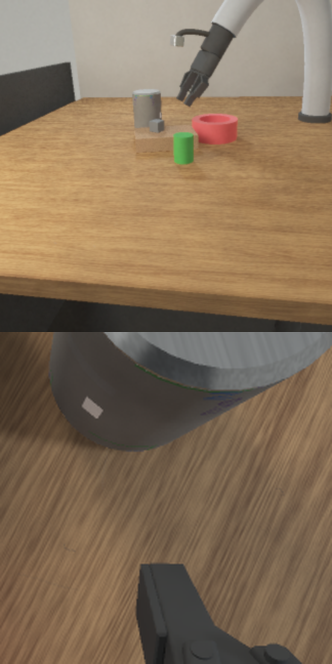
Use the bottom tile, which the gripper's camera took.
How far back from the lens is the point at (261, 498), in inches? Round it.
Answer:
Close to 9 in.
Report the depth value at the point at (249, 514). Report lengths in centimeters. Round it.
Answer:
23 cm or so.
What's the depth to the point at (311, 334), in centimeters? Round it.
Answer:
It's about 12 cm away.
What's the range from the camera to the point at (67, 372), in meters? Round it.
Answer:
Roughly 0.16 m.
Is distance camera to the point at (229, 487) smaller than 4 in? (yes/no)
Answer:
no
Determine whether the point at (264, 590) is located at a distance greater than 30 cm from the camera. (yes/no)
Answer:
no
